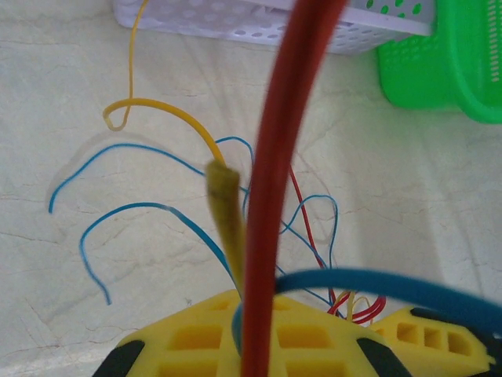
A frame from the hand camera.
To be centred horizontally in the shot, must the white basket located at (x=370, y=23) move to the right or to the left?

Left.

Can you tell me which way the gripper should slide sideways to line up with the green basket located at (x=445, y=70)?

Right.

